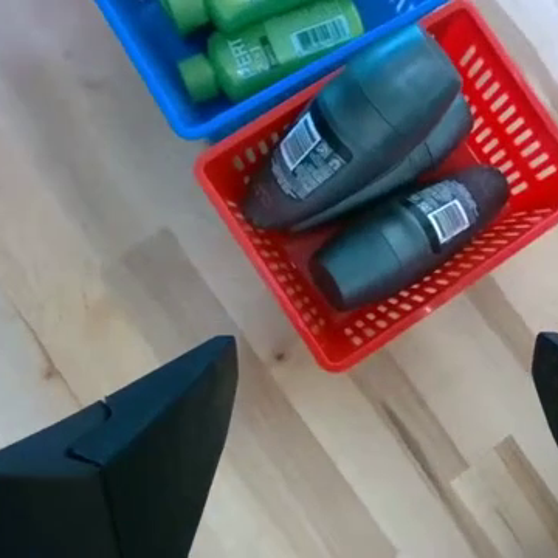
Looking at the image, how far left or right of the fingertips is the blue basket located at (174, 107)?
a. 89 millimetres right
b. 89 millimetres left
b
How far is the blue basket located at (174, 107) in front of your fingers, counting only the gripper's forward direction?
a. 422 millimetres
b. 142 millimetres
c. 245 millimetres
b
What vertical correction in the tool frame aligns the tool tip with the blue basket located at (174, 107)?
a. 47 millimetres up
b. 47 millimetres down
a
